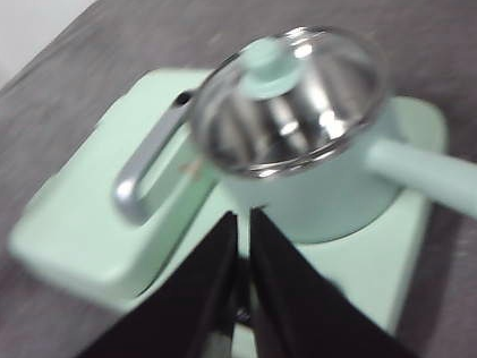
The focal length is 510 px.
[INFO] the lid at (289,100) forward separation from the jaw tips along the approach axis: 0.26 m
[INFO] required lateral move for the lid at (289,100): Right
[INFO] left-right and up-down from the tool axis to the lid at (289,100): Right: 0.04 m, down: 0.07 m
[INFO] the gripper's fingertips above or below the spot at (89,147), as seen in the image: Below
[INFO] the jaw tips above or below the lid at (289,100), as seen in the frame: Below
